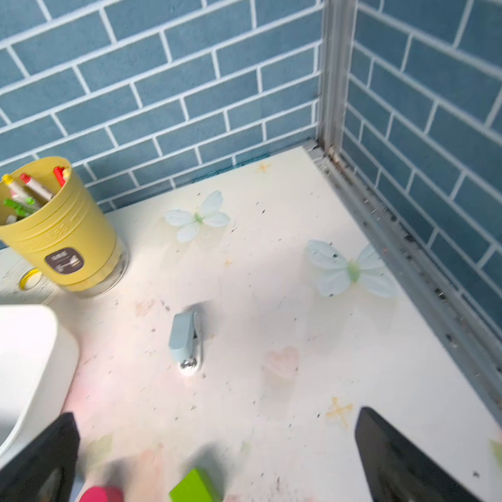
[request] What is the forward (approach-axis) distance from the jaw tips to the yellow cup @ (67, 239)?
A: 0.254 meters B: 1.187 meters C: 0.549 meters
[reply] A
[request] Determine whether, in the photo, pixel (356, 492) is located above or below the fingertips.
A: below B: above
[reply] A
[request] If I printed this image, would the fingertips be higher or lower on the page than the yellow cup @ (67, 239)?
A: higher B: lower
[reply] B
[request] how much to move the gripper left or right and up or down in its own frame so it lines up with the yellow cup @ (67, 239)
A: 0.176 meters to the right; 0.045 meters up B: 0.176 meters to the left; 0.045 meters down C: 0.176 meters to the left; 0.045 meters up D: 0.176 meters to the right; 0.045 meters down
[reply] B
